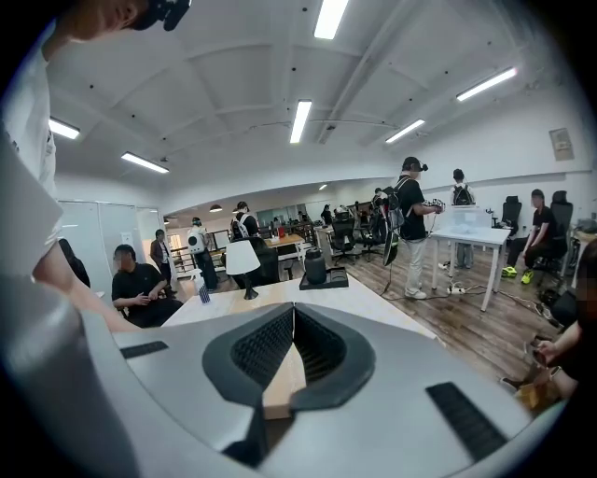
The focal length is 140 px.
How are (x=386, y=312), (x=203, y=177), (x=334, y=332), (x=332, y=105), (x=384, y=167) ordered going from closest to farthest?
(x=334, y=332) < (x=386, y=312) < (x=332, y=105) < (x=203, y=177) < (x=384, y=167)

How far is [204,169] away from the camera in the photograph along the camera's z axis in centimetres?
344.0

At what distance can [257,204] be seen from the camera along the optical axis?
15.211 ft

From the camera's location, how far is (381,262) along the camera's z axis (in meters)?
2.71

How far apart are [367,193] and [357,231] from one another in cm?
242.6

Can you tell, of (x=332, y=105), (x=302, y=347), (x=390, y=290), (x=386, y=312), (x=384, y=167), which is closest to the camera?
(x=302, y=347)

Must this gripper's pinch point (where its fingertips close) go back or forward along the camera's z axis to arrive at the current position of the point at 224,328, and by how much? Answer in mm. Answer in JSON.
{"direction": "back", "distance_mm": 43}

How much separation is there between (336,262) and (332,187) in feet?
9.07

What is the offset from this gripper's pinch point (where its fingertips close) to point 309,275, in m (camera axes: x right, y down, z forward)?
(0.091, 0.209, 0.790)

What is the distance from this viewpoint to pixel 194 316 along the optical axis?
66.7 cm

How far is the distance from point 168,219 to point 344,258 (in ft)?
18.47

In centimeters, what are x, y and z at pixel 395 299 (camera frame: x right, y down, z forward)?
(129.3, 83.4, 154.1)

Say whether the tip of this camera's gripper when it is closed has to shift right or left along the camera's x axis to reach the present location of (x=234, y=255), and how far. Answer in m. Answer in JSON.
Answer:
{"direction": "left", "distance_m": 0.363}

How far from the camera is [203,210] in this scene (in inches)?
182.79

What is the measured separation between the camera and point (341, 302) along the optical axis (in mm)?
650

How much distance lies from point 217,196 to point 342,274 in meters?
3.92

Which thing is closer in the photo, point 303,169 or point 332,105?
point 332,105

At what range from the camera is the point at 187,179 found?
3398 mm

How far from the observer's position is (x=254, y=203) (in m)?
4.62

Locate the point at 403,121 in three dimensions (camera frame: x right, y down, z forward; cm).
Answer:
(286.5, -304.1, 261.6)

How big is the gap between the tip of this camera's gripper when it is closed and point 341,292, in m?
0.73

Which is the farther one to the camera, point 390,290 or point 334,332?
point 390,290

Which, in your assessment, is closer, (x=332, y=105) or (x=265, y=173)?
(x=332, y=105)

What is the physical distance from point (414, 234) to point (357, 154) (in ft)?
12.25

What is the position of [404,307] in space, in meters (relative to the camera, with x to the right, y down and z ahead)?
(1.286, 0.858, 1.334)

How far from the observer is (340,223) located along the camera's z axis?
9.514 feet

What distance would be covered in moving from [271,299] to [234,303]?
9.52 inches
